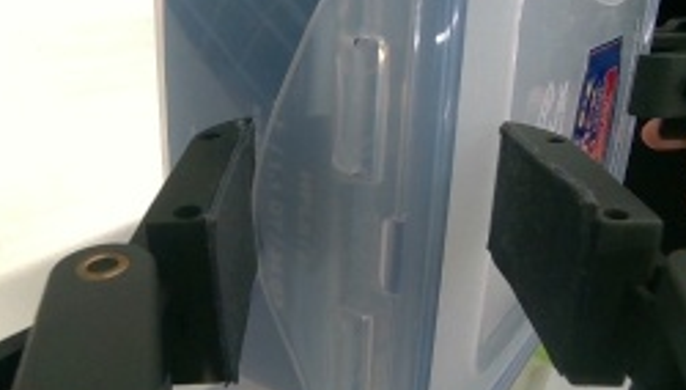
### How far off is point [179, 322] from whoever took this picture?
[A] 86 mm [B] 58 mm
[A] 86 mm

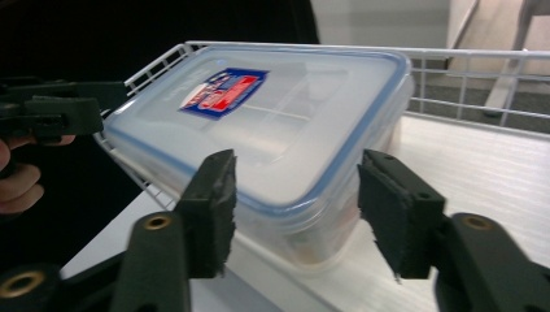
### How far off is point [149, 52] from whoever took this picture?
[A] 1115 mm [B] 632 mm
[A] 1115 mm

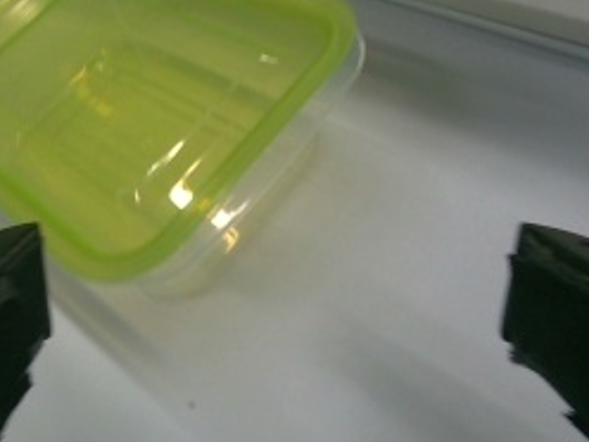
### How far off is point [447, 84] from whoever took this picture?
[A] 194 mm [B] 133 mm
[A] 194 mm

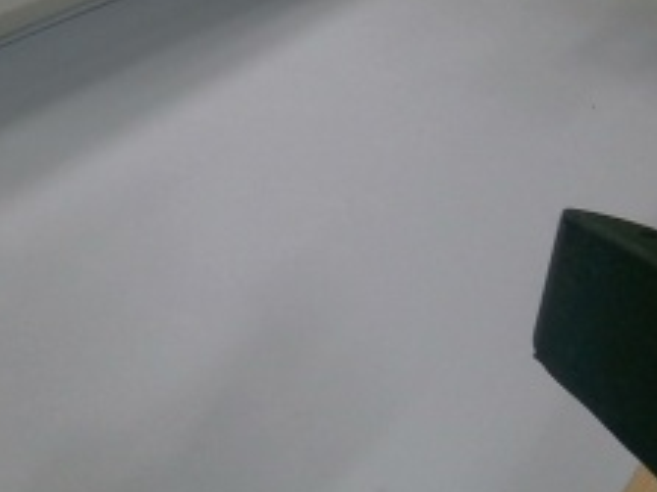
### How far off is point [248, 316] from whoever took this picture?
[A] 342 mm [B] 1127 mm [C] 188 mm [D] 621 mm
[C] 188 mm

